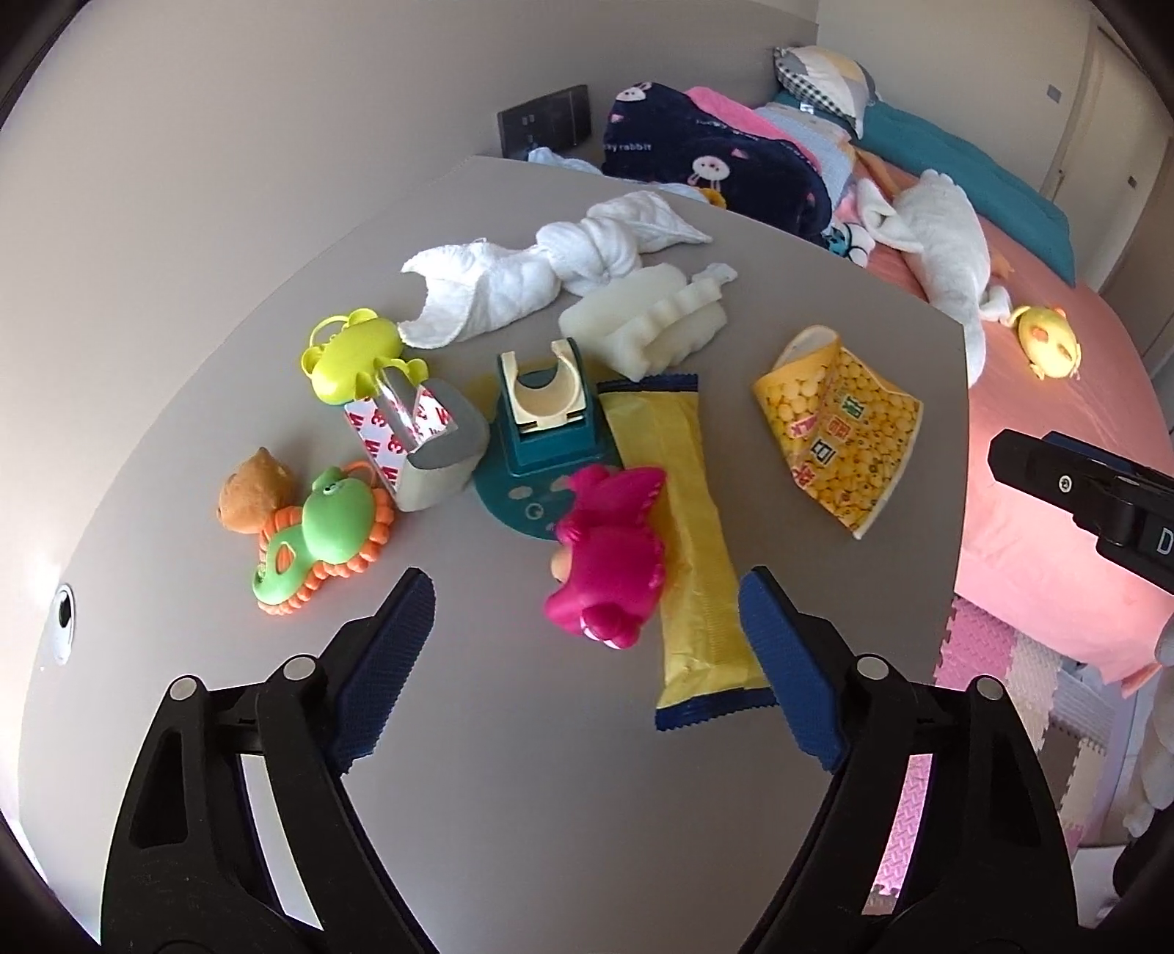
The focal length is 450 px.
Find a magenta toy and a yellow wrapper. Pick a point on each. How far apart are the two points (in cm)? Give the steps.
Magenta toy: at (609, 561), depth ~ 14.2 cm
Yellow wrapper: at (845, 428), depth ~ 19.3 cm
Gap across the image ~ 12.7 cm
Depth gap = 19.3 - 14.2 = 5.1 cm
Distance = sqrt(gap across the image**2 + depth gap**2) = sqrt(12.7**2 + 5.1**2) = 13.7 cm
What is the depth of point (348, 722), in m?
0.062
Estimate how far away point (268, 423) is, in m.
0.217
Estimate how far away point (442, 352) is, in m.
0.236
